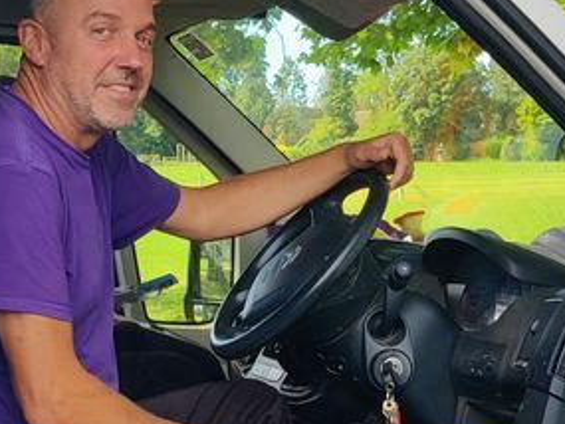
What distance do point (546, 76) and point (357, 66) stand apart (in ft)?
4.05

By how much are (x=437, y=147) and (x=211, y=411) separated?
0.68m

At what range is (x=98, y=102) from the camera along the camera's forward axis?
230 cm

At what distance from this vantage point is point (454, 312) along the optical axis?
2.69m

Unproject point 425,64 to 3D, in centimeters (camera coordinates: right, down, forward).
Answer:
(35, -36, 347)

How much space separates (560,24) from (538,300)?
0.64 meters

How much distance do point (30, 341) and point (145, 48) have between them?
25.3 inches

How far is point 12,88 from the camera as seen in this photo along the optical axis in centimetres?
233

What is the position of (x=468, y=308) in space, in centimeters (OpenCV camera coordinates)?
(35, 18, 265)

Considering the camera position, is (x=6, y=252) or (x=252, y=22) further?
(x=252, y=22)

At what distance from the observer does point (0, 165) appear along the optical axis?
2027mm

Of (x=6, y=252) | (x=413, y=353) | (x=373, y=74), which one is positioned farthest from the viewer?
(x=373, y=74)

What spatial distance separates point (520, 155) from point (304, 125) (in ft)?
2.54

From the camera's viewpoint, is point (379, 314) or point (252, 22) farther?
point (252, 22)

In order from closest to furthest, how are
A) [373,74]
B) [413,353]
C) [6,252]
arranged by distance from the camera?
[6,252]
[413,353]
[373,74]

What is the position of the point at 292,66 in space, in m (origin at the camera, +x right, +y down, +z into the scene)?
(0.02, -0.34, 3.31)

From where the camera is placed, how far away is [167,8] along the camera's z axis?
3.40m

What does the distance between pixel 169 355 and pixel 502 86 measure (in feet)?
3.88

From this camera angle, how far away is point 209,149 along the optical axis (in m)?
3.68

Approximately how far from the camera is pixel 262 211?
2.92 meters

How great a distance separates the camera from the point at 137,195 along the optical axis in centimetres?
282

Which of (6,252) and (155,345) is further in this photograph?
(155,345)

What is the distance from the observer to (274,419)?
9.26 ft
